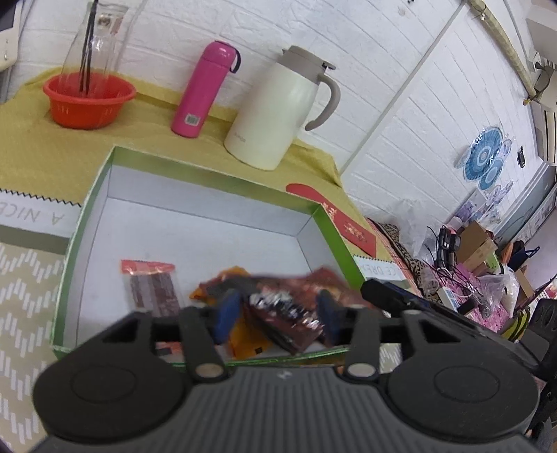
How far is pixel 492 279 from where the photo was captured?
996 mm

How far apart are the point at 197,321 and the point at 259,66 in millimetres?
556

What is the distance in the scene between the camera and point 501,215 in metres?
1.524

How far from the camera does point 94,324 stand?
151 millimetres

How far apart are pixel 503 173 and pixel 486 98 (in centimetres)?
68.0

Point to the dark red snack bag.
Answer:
(289, 310)

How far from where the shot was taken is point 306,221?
37.7 cm

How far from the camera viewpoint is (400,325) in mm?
86

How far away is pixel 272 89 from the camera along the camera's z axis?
0.440 metres

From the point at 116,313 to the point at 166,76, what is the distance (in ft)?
1.573

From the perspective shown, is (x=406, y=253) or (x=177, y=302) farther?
(x=406, y=253)

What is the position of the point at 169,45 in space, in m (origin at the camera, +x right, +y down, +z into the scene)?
(-0.236, -0.373, 0.379)

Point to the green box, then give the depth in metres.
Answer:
(89,209), 0.164 metres

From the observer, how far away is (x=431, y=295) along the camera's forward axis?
77.5 cm

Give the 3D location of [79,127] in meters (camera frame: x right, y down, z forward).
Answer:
(-0.332, -0.167, 0.288)

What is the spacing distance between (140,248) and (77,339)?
0.118 m

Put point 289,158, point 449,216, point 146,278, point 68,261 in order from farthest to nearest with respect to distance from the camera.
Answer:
point 449,216 > point 289,158 > point 146,278 > point 68,261

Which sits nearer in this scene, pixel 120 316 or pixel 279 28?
pixel 120 316

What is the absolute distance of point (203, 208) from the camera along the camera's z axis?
30.5 centimetres
